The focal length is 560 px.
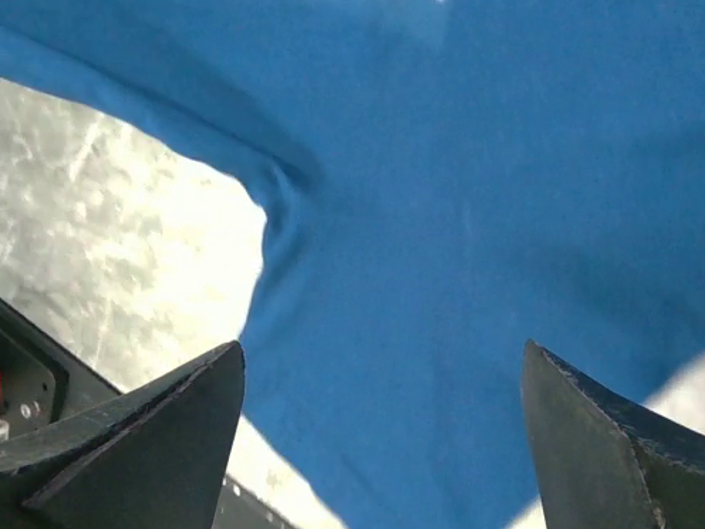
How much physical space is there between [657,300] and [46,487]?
0.662 ft

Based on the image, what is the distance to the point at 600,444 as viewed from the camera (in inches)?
3.32

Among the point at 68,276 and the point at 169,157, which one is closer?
the point at 169,157

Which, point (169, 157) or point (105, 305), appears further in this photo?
point (105, 305)

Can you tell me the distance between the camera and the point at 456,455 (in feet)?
0.822

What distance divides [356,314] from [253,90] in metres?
0.125

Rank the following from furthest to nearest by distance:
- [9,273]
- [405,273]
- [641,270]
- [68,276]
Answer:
[9,273], [68,276], [405,273], [641,270]

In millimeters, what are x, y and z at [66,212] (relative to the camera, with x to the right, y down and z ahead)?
(-190, -34, 389)

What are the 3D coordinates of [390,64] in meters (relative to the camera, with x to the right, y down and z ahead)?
(0.017, -0.088, 0.249)

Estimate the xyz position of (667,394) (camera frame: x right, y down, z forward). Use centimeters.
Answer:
(12.2, 5.0, 20.3)

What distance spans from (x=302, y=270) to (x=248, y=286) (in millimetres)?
43

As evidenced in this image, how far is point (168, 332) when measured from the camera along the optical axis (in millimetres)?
350

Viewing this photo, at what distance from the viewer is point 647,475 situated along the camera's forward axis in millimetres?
68

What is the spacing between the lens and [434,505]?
0.854ft

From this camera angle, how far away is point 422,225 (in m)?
0.249

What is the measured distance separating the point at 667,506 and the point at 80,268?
39.4cm

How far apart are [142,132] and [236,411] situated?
24.6cm

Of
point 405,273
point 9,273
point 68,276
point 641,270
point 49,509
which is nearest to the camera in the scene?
point 49,509

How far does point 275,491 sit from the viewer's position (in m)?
0.317

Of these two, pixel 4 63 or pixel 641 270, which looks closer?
pixel 641 270

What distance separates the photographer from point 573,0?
20.6 cm

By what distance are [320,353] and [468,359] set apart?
0.080m

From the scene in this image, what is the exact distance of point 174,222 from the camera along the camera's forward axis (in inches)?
13.23
